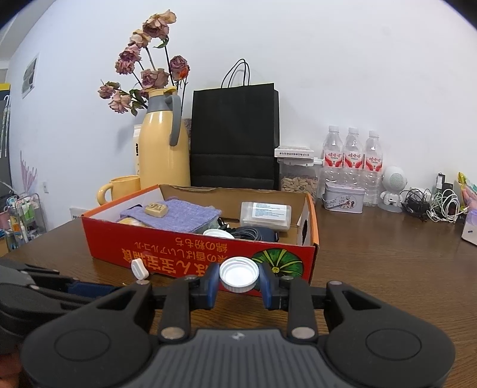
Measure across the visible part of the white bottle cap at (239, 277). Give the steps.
True size ≈ 2.3 cm
Opposite edges: (239, 256), (239, 293)
Size in the image = 293 - 256 = 37 px
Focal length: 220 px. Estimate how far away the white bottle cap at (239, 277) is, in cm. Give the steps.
Depth = focal length · true size / size in the image = 220 · 2.3 / 37 = 13.7 cm
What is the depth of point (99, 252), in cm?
28.9
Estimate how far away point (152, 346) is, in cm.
4.9
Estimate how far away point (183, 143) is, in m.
0.533
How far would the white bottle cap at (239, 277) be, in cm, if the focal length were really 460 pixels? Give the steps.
Depth = focal length · true size / size in the image = 460 · 2.3 / 37 = 28.6 cm
